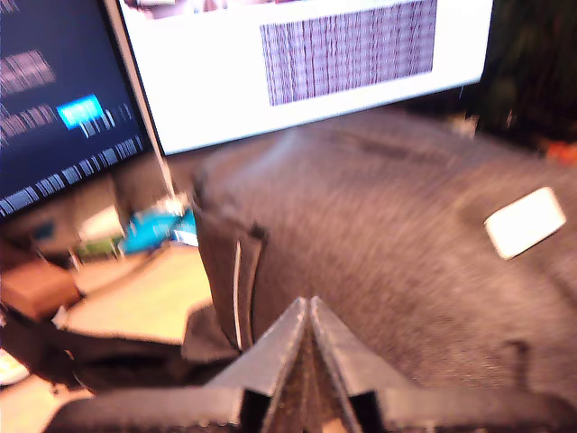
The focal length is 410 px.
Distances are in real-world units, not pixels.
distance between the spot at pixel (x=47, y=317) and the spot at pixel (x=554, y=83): 87.0 centimeters.
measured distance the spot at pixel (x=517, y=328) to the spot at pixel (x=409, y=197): 9.4 centimeters.
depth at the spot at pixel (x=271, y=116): 59.2 centimeters.
